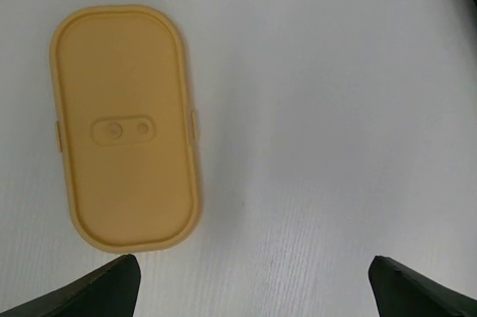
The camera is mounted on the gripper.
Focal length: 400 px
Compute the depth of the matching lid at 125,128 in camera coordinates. Roughly 30.3 cm.
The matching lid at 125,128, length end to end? around 18.6 cm
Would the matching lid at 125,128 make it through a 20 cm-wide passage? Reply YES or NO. YES
